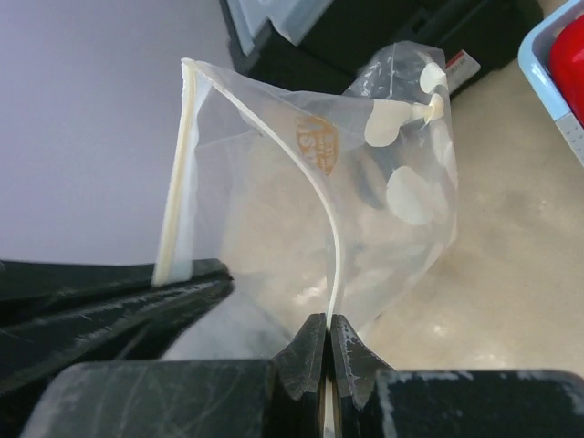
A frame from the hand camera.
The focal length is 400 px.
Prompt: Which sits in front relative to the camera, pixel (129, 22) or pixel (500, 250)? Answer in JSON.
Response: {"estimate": "pixel (500, 250)"}

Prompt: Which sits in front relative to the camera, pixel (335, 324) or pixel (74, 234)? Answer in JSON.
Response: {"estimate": "pixel (335, 324)"}

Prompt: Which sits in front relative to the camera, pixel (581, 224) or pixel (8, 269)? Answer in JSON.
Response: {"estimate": "pixel (8, 269)"}

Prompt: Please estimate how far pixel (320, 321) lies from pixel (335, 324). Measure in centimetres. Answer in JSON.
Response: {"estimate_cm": 0.6}

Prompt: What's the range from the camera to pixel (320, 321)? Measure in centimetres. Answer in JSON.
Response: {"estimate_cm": 12.7}

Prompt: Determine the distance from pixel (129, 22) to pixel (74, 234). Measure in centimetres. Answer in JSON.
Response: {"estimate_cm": 28.6}

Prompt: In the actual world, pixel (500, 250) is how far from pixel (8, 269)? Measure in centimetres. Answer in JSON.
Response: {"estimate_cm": 33.7}

